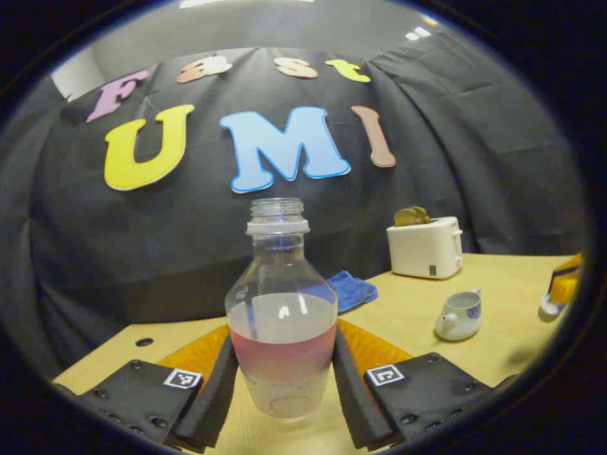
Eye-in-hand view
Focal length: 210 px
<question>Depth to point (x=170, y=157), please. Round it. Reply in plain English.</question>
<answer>Point (x=170, y=157) is at a depth of 48 cm.</answer>
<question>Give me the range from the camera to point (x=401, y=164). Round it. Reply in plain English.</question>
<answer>The distance between the lens and point (x=401, y=164) is 76 cm.</answer>
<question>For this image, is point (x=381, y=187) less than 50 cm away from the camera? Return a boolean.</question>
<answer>false</answer>
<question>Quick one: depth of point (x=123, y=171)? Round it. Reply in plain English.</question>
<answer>The camera depth at point (x=123, y=171) is 42 cm.</answer>
